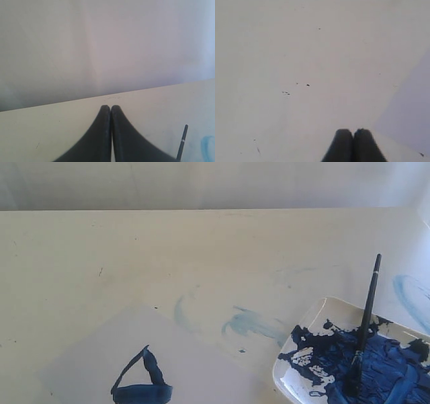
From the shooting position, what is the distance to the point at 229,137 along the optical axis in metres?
0.291

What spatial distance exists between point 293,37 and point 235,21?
0.089 m

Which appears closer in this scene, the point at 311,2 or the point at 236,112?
the point at 236,112

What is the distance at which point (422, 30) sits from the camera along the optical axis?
380mm

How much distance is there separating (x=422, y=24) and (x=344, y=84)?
0.468 ft

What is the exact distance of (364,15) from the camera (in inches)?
16.25

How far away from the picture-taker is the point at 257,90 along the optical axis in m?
0.330

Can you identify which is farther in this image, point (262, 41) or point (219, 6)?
point (219, 6)

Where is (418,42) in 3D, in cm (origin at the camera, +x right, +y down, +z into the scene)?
(11.4, -4.6, 36.4)

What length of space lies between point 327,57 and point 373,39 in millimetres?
64

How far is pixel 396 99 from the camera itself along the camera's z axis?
0.304 metres

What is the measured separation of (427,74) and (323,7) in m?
0.181

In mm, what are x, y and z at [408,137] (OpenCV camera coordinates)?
(76, 49, 272)

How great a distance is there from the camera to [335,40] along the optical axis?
38.0cm

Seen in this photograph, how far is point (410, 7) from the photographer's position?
416 millimetres

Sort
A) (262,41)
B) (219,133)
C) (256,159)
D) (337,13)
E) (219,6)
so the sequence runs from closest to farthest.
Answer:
1. (256,159)
2. (219,133)
3. (262,41)
4. (337,13)
5. (219,6)

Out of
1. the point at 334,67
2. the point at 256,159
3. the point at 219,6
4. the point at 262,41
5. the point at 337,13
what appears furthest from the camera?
the point at 219,6

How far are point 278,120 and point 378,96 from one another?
100 millimetres

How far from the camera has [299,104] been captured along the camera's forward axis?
31.1 centimetres

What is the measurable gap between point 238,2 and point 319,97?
0.227m

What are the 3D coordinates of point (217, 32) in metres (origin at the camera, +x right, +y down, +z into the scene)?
(-0.133, -0.061, 0.411)

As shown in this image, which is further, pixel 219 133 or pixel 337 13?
pixel 337 13

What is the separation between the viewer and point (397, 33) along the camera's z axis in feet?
1.242
